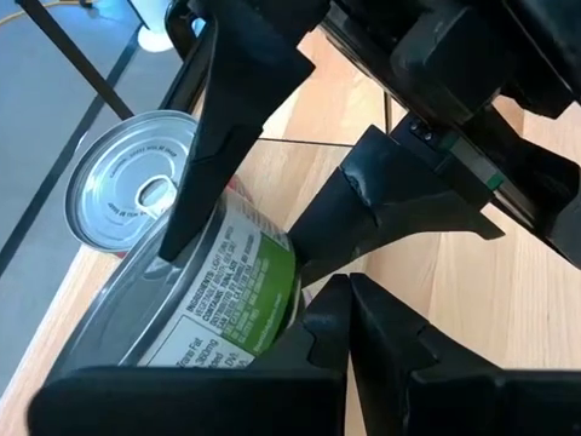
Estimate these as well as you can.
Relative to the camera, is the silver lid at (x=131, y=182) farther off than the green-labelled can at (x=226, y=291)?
yes
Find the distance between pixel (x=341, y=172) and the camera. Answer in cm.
Somewhere near 13.4 centimeters.
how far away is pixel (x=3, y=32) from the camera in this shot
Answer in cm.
Somewhere near 242.1 centimeters.
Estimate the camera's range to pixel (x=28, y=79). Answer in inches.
83.9 inches.
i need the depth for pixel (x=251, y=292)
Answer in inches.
About 3.7 inches.
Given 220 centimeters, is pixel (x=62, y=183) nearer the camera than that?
yes
